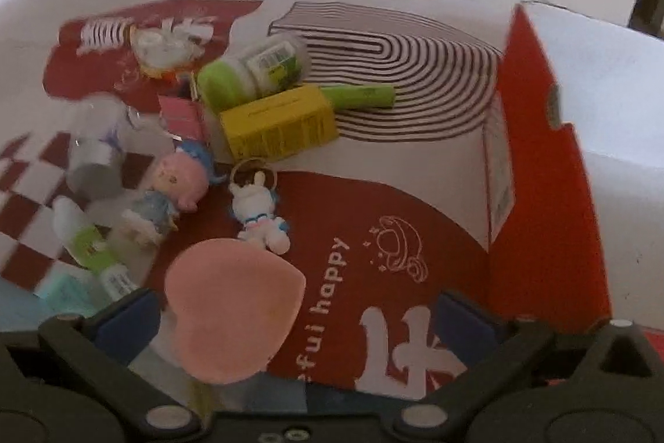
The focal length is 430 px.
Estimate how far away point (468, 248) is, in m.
0.240
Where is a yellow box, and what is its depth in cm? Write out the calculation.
Position in the image: (276, 127)
Edge pixels: (228, 142), (332, 108)
Span in the image = sqrt((332 - 228)**2 + (142 - 108)**2) = 109 px
Actual span ~ 7.0 cm
Distance = focal length * actual span / span in the image = 430 * 7.0 / 109 = 27.6 cm
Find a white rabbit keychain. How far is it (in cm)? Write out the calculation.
Position in the image: (254, 202)
Edge pixels: (233, 213), (276, 205)
Span in the image = sqrt((276 - 233)**2 + (213 - 205)**2) = 44 px
Actual span ~ 2.5 cm
Distance = focal length * actual span / span in the image = 430 * 2.5 / 44 = 24.4 cm
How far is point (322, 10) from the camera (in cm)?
43.2
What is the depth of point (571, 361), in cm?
7.3
